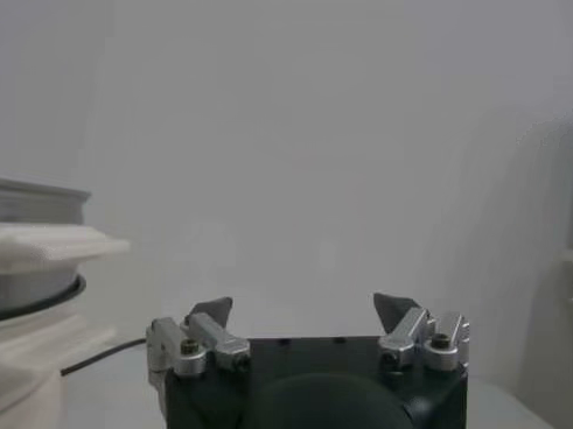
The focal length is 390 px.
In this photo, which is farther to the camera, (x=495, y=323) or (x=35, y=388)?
(x=495, y=323)

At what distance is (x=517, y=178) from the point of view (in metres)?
0.60

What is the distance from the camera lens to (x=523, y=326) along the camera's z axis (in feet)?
1.96

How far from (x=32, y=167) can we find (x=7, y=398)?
0.43 metres

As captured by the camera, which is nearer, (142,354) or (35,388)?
(35,388)

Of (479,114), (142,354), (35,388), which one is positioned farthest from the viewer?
(479,114)

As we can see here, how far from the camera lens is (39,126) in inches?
21.90

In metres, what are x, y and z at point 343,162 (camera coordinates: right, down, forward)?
(0.087, -0.078, 0.583)

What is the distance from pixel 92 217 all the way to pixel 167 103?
198mm

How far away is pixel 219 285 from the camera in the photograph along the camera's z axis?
1.866 ft

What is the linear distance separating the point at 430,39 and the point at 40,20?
577 millimetres

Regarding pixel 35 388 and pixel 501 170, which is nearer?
pixel 35 388

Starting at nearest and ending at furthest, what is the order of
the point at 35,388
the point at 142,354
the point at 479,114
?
1. the point at 35,388
2. the point at 142,354
3. the point at 479,114

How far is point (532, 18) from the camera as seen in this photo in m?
0.61

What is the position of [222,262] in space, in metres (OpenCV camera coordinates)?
(-0.094, 0.072, 0.569)

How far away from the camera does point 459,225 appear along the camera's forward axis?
23.39 inches

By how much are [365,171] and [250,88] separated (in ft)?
0.70

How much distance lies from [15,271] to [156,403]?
0.29 metres

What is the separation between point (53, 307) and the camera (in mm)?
240

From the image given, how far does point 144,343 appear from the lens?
562mm

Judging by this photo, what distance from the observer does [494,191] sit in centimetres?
60.0

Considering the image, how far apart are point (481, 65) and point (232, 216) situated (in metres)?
0.46

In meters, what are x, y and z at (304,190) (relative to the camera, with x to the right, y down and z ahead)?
(0.026, -0.036, 0.578)
